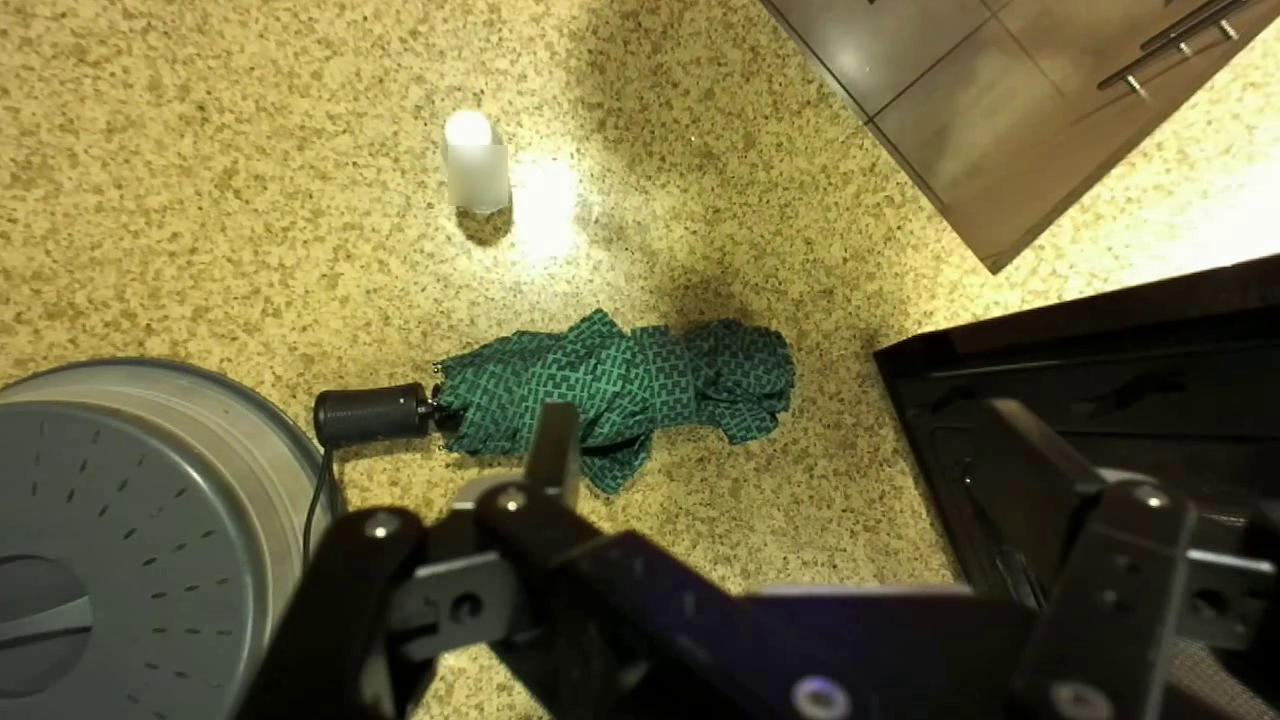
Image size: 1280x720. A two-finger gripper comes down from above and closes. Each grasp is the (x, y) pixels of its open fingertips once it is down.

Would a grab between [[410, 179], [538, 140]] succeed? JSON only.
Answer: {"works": true}

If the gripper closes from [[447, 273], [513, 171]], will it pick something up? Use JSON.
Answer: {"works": false, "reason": "slips"}

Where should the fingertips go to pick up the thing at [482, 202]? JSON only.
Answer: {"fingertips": [[428, 172], [520, 146]]}

